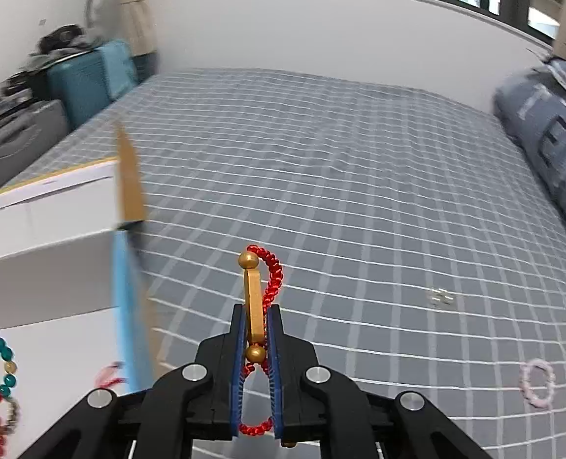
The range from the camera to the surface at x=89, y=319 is 12 inches.
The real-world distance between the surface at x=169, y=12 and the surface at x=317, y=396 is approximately 54 inches.
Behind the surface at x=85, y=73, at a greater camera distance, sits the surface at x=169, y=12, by 6 inches.
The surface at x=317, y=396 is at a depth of 3 inches.
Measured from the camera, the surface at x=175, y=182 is 22 inches away.
